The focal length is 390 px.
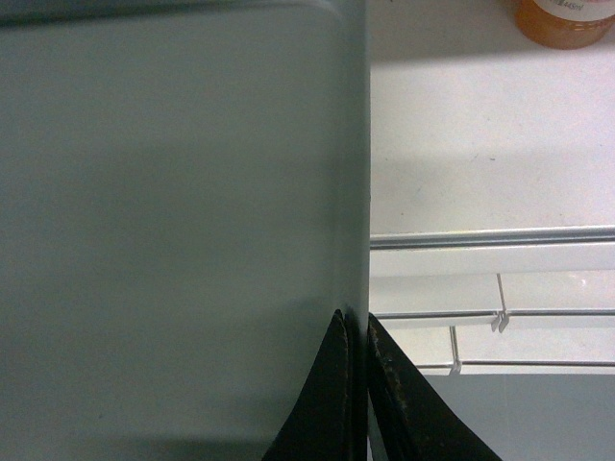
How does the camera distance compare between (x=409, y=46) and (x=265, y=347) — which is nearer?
(x=265, y=347)

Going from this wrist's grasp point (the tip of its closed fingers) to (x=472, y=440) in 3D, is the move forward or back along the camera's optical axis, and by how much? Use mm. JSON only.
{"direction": "back", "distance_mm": 40}

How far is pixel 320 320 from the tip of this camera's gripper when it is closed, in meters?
0.011

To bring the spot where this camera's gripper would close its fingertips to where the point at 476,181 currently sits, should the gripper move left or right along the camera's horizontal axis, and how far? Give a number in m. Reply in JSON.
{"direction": "right", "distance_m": 0.092}

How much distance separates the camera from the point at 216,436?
100mm

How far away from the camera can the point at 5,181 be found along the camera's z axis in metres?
0.140

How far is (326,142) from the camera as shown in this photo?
13.3 cm

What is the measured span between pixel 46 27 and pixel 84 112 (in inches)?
2.42

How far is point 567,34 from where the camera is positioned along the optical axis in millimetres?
252

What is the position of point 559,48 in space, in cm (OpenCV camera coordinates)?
(17.1, -13.2, 26.5)

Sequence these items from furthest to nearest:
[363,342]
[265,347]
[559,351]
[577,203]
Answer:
[559,351] → [577,203] → [265,347] → [363,342]

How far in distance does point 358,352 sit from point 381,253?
5.80 inches

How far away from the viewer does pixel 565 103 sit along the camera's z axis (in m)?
0.253

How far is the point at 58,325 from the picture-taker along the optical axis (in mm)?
116

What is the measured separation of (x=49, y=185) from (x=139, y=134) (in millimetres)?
37

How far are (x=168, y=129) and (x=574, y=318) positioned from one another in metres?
0.557

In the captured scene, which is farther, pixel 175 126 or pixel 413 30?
pixel 413 30

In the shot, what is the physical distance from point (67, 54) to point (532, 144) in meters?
0.261

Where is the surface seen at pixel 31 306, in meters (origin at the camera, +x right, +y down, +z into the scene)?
(-0.089, 0.022, 0.119)

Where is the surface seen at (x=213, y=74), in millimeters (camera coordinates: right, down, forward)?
(-40, -65, 152)

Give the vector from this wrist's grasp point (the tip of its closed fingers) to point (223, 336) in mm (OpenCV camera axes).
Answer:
(-35, 6, 9)

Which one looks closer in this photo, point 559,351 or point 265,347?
point 265,347

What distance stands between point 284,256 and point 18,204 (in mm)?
99

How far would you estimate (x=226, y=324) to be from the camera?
11.2 centimetres

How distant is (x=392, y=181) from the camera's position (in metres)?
0.244

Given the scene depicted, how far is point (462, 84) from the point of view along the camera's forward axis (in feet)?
0.876

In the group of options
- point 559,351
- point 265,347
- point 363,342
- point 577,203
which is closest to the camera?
point 363,342
